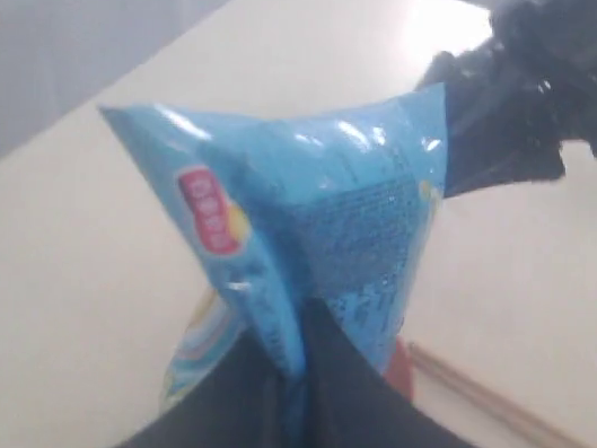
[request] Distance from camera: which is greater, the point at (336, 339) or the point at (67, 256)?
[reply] the point at (67, 256)
